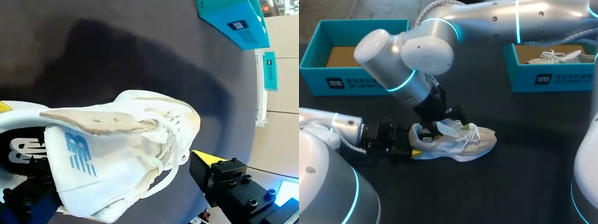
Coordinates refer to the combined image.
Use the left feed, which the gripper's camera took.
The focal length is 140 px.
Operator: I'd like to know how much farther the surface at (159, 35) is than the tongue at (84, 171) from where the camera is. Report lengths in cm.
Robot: About 15.2 centimetres
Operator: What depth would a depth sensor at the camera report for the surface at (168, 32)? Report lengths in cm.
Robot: About 23.0 centimetres
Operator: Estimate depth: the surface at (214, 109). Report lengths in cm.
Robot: About 34.5 centimetres
